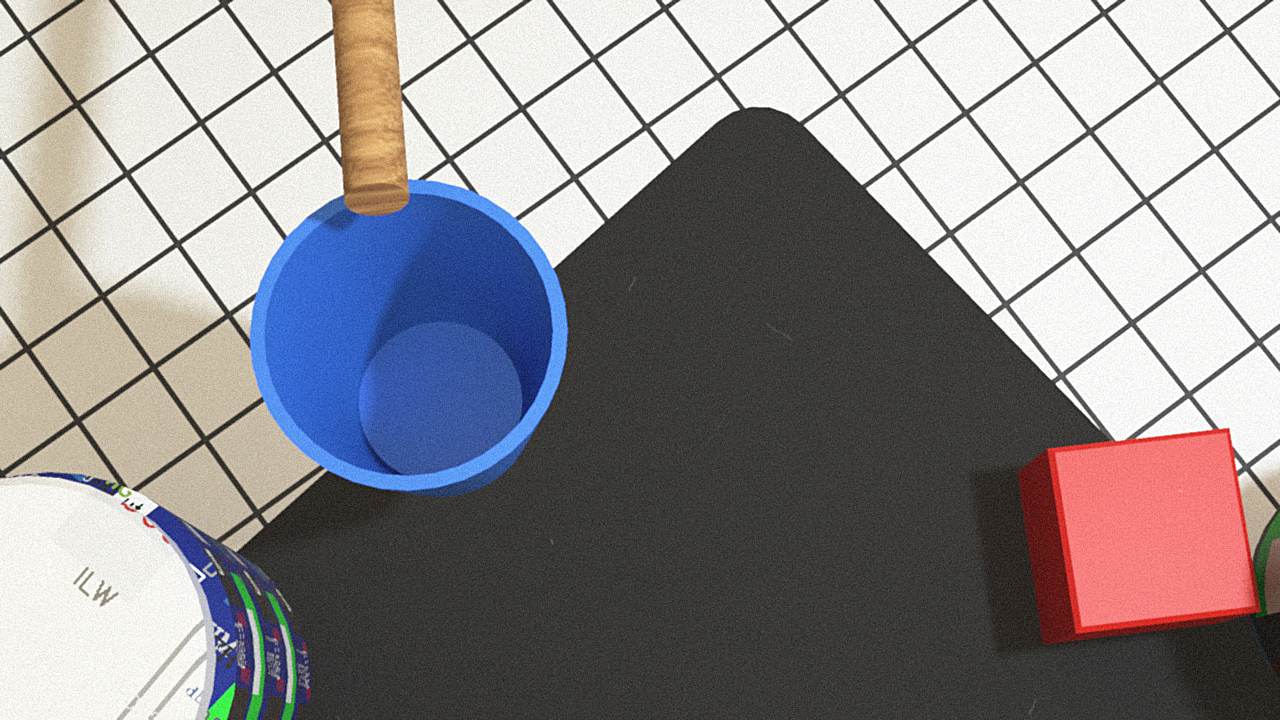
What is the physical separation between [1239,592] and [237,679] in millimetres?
252

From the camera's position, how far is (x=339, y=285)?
0.50 metres

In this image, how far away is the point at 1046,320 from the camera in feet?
2.07

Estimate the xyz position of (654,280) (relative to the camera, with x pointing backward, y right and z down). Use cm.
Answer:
(-63.1, 0.4, -2.2)

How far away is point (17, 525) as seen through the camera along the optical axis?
470 millimetres

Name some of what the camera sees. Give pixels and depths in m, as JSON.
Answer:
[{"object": "cup", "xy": [410, 340], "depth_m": 0.554}]

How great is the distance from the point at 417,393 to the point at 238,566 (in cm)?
6.0

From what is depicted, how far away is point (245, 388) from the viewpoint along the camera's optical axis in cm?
62.4

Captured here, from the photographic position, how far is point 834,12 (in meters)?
0.65

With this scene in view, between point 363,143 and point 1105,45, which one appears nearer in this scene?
point 363,143

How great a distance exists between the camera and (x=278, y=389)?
46.8cm

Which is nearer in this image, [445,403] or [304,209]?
[445,403]

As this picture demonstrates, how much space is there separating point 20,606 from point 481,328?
137mm

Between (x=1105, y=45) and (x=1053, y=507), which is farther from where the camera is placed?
(x=1105, y=45)

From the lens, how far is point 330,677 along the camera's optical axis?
0.61m

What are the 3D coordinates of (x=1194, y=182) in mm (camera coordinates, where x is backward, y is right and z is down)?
(-638, 157, -50)

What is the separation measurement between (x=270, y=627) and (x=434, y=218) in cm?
12.0

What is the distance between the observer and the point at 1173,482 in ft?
1.88
